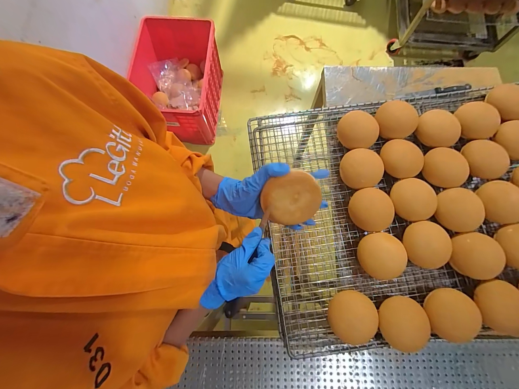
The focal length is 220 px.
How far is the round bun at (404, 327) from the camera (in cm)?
46.6
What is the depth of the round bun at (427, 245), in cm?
50.4
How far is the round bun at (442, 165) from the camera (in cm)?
52.2
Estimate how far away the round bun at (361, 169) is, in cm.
53.8
